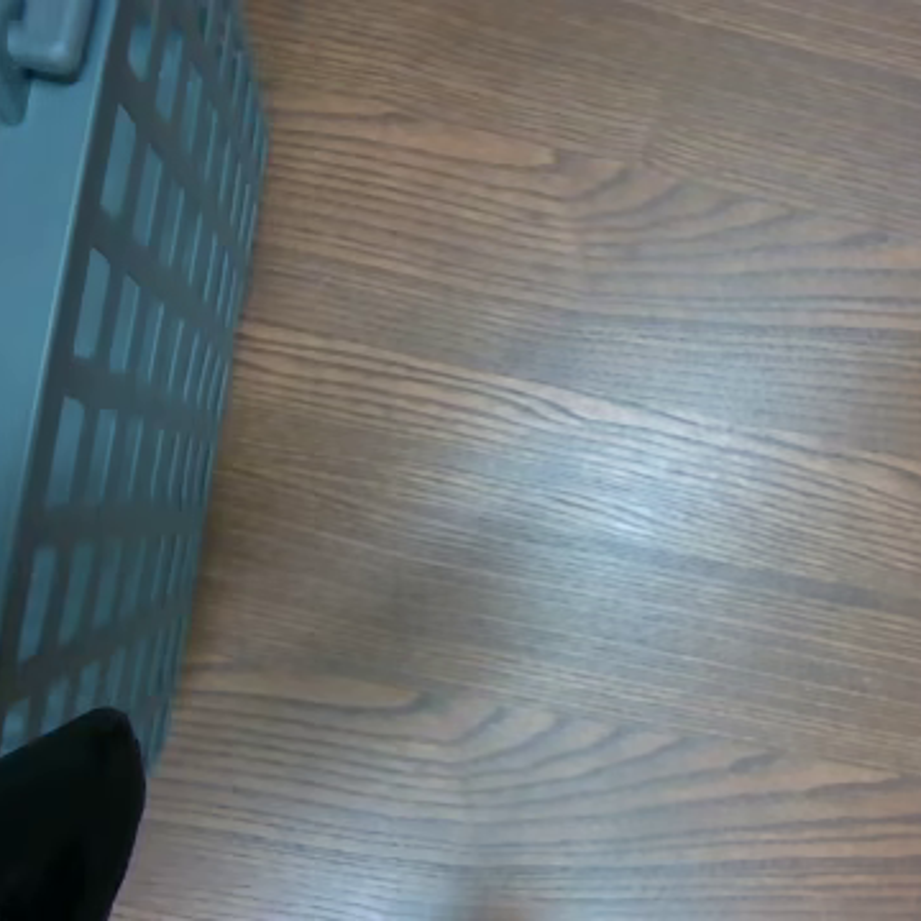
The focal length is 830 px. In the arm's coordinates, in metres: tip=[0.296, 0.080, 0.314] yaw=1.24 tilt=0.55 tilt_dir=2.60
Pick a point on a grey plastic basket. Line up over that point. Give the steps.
Grey plastic basket: pixel (1, 216)
Where the gripper would land: (478, 580)
Error right in the image ≈ -0.107 m
Error up in the image ≈ 0.089 m
Image right, in the arm's axes = (cos(yaw), sin(yaw)) = (cos(1.24), sin(1.24)) = (0.325, 0.946)
Image up, in the arm's axes = (-sin(yaw), cos(yaw)) = (-0.946, 0.325)
Move = error right · image right + error up · image up = -0.107 · (0.325, 0.946) + 0.089 · (-0.946, 0.325) = (-0.119, -0.072) m
Goal = tip + move = (0.296, 0.080) + (-0.119, -0.072) = (0.177, 0.008) m
Length of the move = √((-0.119)² + (-0.072)²) = 0.139 m
Lined up to begin with (within 0.02 m)? 0.139 ≥ 0.02, so no
